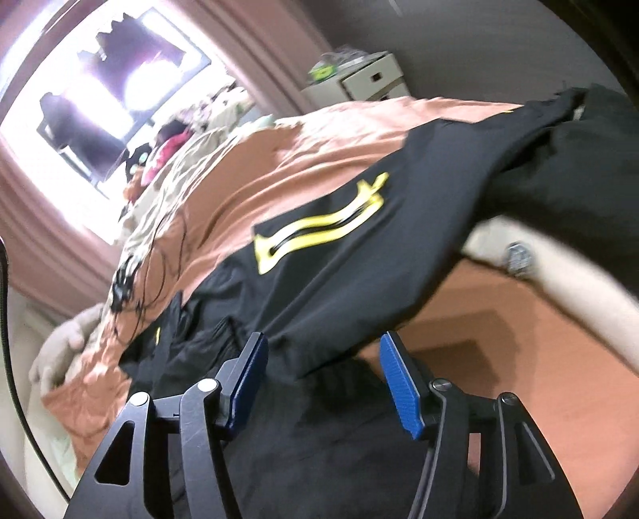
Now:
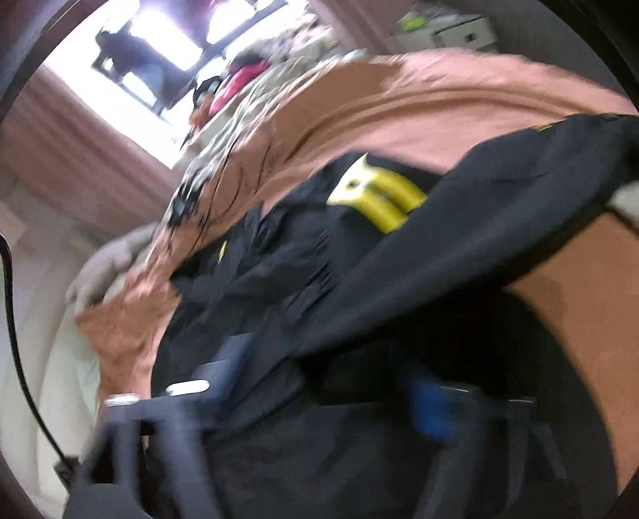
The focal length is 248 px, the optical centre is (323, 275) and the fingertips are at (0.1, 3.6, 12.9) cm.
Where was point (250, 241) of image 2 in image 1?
[175, 329]
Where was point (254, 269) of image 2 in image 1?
[179, 355]
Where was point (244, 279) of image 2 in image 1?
[172, 363]
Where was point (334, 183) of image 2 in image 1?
[231, 273]
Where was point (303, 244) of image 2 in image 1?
[209, 332]
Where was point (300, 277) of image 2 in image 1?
[206, 363]
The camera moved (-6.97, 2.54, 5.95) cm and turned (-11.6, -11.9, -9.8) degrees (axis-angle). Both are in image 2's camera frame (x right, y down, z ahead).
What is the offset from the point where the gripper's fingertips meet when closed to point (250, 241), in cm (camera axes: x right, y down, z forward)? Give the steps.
Match in image 1: (175, 329)
Lens distortion: too large to triangulate
Depth ≈ 35.6 cm
Right of the camera ≈ -10.9 cm
Down from the camera ≈ -5.1 cm
Offset = (right, down, depth) - fingertips = (-10.9, -5.1, 35.6) - (0.1, 3.6, 12.9) = (-11.0, -8.7, 22.7) cm
Between the fingers? no
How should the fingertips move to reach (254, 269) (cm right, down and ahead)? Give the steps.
Match in image 1: (179, 355)
Lens distortion: too large to triangulate
Depth ≈ 30.0 cm
Right of the camera ≈ -8.6 cm
Down from the camera ≈ -0.8 cm
Offset = (right, down, depth) - fingertips = (-8.6, -0.8, 30.0) - (0.1, 3.6, 12.9) = (-8.7, -4.4, 17.1) cm
Between the fingers? no
